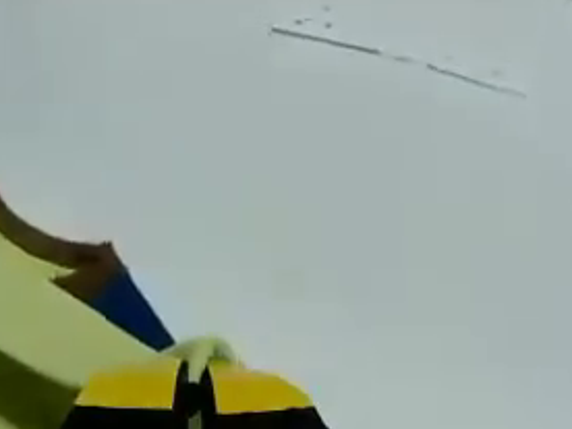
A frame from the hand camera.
The estimated distance from point (137, 334) to the table at (372, 212) is 6.0in.
Point (245, 197) lies at roughly 10.5in from the camera.
In camera coordinates, the table at (372, 212) has a depth of 10.5in.
